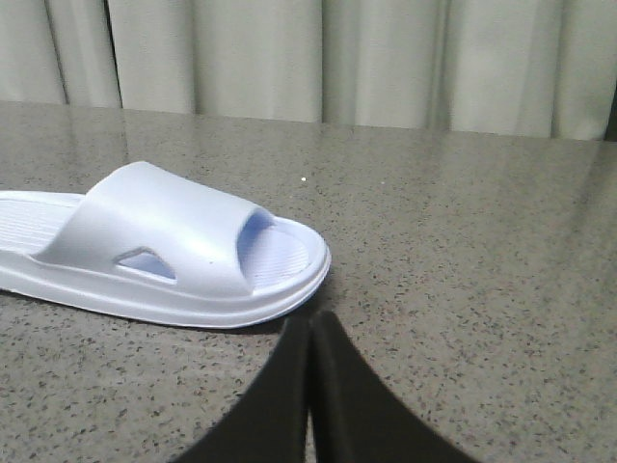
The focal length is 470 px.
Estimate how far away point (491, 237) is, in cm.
34.5
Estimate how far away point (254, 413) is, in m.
0.073
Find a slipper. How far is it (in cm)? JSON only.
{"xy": [157, 246], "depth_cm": 23.1}
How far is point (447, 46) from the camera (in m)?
0.575
